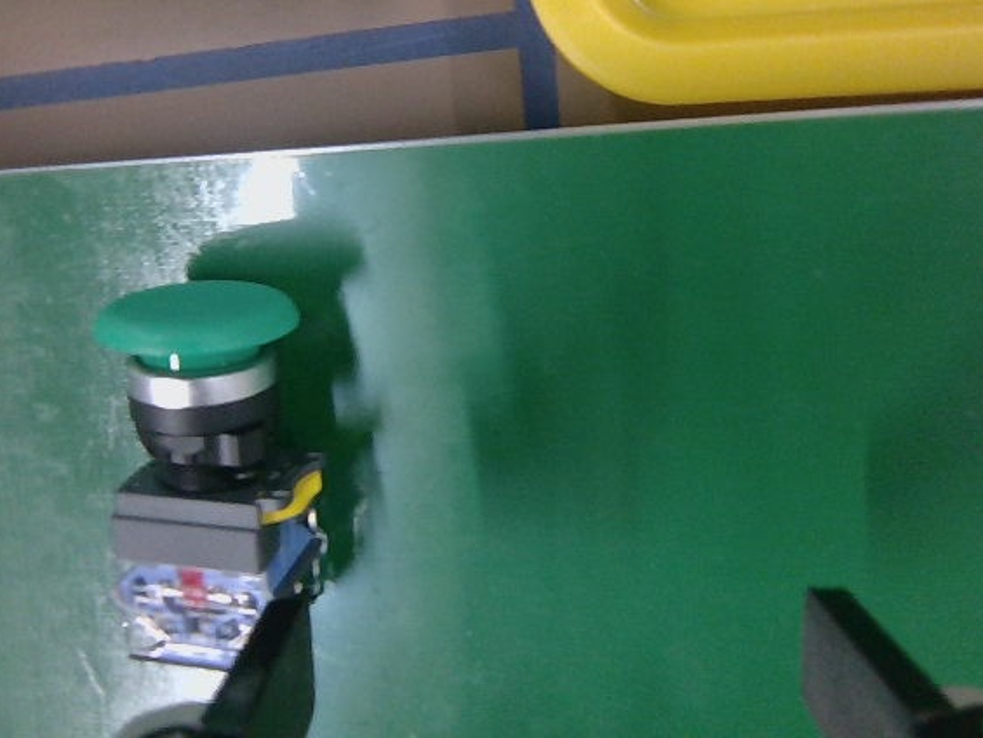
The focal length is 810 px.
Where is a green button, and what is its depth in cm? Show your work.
Position in the image: (204, 324)
Endpoints: (96, 326), (296, 326)
Apparent size = 296 - 96 = 200 px
Physical size ≈ 3.9 cm
Distance = focal length · physical size / apparent size = 810 · 3.9 / 200 = 15.8 cm
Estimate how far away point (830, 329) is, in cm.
16.1
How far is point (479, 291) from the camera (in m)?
0.170
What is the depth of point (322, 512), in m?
0.185
